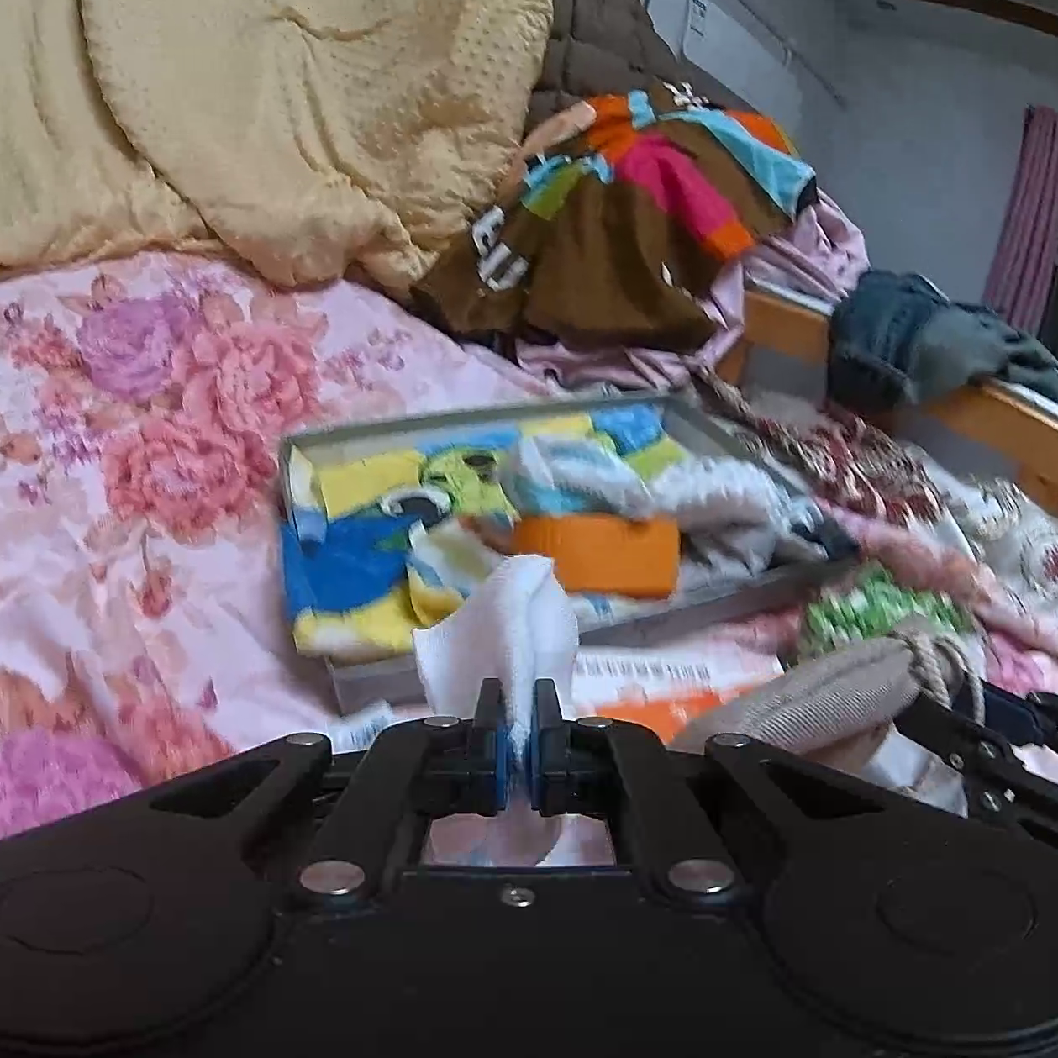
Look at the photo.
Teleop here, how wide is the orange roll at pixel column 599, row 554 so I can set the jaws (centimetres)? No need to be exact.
4 centimetres

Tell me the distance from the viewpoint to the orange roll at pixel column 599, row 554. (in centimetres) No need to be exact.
33 centimetres

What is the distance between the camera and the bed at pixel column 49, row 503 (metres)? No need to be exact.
0.35 metres

